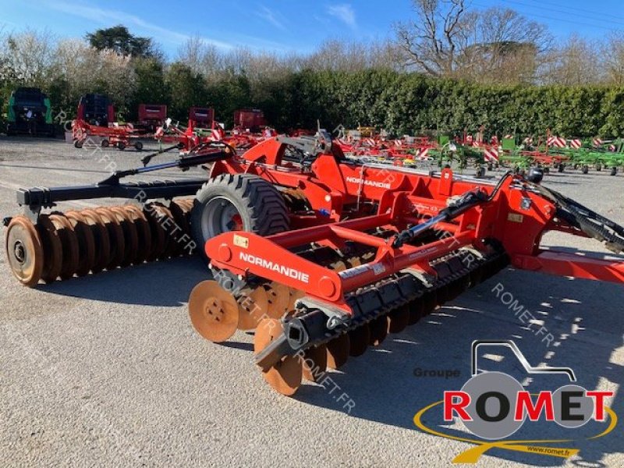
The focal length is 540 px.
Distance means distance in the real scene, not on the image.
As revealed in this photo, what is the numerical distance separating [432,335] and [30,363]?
112 inches

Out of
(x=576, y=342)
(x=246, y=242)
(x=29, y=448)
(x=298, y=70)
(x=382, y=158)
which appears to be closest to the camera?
(x=29, y=448)

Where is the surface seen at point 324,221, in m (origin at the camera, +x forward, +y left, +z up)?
(5.38, -0.13, 0.13)

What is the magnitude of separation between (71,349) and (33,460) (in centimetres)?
121

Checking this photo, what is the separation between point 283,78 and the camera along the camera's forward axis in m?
30.6

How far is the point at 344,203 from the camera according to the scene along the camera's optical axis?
17.9ft

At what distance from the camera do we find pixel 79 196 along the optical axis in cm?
533

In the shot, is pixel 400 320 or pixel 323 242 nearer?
pixel 400 320

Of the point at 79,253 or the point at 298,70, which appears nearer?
the point at 79,253

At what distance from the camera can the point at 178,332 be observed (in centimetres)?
403

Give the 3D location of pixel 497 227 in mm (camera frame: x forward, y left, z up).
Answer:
(4715, -1611, 58)

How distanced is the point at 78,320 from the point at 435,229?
3118 millimetres

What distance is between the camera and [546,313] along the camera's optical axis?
4887 millimetres

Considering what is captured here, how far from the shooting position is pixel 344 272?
3166mm

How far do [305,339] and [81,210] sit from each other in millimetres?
3489

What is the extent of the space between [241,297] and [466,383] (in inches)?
62.0

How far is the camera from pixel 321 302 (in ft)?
10.2

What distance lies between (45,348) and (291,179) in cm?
279

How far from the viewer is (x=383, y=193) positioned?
5105 mm

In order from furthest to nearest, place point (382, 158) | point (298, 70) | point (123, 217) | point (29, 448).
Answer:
1. point (298, 70)
2. point (382, 158)
3. point (123, 217)
4. point (29, 448)

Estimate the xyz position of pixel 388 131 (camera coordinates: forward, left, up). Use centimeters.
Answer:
(2752, -390, 520)

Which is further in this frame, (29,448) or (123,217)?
(123,217)

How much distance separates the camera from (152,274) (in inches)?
213
